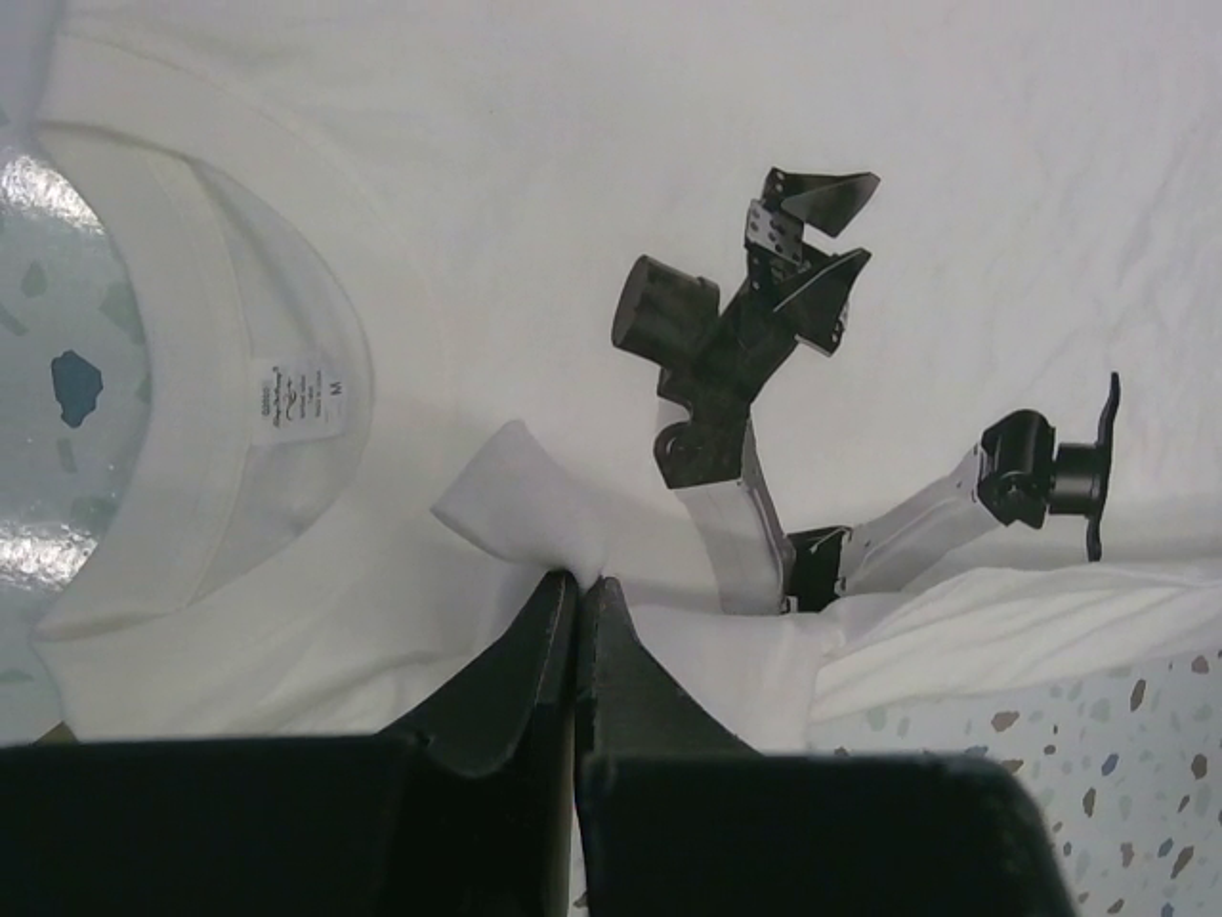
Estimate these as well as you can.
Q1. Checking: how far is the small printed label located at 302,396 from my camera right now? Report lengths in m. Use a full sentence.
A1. The small printed label located at 302,396 lies at roughly 0.24 m from the camera.

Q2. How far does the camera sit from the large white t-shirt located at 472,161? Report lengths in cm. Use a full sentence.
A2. The camera is separated from the large white t-shirt located at 472,161 by 25 cm.

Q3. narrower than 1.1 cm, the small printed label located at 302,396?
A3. No

